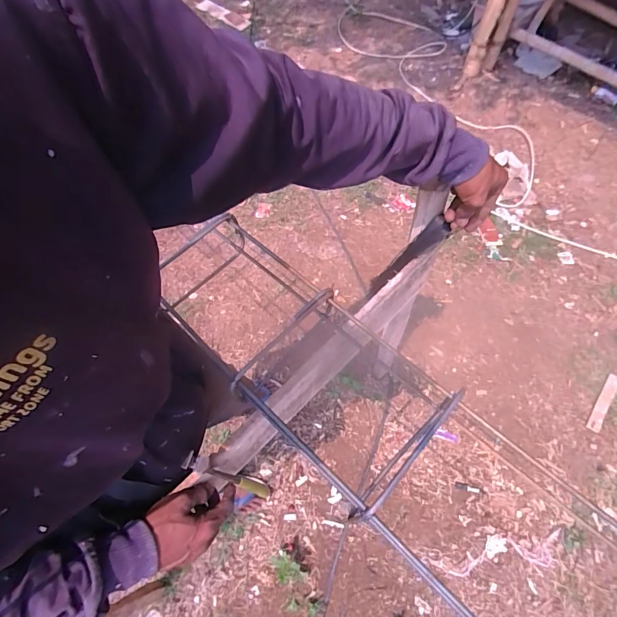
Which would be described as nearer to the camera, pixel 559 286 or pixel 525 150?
pixel 559 286

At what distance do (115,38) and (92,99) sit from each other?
1.46 inches

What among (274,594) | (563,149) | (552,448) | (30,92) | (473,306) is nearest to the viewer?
(30,92)

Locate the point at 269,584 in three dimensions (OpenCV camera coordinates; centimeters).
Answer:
(-11.4, 80.3, 112.9)

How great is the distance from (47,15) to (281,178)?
0.280 m

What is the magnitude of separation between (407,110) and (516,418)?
127.6 cm

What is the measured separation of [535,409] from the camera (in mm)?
1375

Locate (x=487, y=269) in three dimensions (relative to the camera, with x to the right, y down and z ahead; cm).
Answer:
(78.1, -16.9, 169.2)

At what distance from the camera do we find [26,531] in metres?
0.282

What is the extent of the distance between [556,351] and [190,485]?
1497mm

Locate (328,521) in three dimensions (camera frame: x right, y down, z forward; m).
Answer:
(0.063, 0.664, 1.207)

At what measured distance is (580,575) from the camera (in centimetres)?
115.8

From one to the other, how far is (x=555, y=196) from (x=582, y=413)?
110.5cm

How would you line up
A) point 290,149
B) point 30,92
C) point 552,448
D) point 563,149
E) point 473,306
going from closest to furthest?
point 30,92 → point 290,149 → point 552,448 → point 473,306 → point 563,149

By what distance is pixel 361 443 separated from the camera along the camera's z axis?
52.08 inches

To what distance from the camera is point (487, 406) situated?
1.382 meters

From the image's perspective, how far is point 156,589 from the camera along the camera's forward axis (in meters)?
1.100

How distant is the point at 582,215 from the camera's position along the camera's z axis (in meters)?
1.852

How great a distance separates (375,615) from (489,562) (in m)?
0.378

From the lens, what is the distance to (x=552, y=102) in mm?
2244

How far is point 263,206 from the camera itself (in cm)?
186.6

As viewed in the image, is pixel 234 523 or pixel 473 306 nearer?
pixel 234 523

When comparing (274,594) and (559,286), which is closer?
(274,594)
